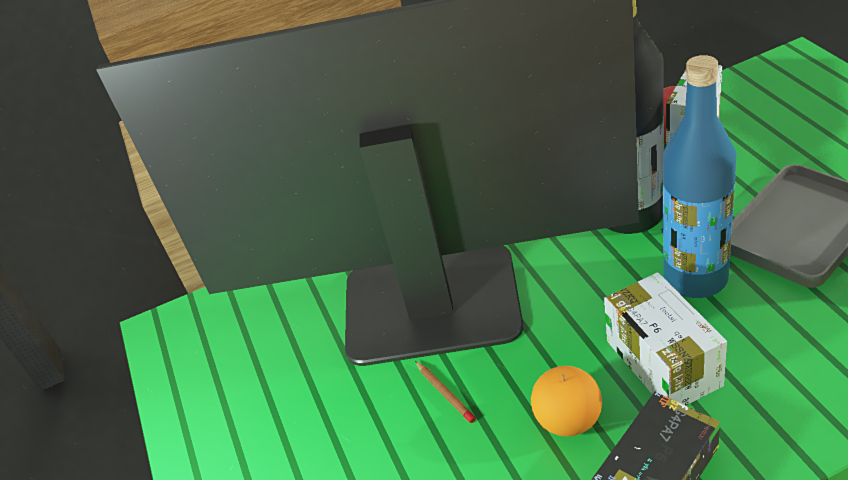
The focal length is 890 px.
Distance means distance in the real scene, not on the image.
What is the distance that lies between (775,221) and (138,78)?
77.6 cm

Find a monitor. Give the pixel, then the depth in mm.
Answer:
(394, 156), 932 mm

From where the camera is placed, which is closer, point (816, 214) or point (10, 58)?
point (816, 214)

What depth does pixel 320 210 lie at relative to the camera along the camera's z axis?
101.1cm

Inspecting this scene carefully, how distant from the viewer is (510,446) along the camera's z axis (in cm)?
95.4

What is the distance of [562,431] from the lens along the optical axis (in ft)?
3.016

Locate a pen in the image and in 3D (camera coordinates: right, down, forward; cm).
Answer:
[446, 393], at (2.6, 17.4, 101.0)

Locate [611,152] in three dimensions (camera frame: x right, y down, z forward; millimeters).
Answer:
(205, -96, 975)

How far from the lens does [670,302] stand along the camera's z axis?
960 mm

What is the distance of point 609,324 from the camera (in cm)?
100.3

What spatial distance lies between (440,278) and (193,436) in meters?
0.344

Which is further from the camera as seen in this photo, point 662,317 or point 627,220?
point 627,220

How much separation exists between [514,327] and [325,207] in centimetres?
26.7

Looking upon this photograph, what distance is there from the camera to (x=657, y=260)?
1113mm

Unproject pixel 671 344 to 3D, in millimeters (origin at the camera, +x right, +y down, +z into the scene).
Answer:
(256, 108, 919)

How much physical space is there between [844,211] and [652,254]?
24.3 centimetres

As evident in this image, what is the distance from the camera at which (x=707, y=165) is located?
92.8 cm

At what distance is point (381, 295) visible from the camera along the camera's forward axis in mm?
1143

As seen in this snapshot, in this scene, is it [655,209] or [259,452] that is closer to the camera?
[259,452]
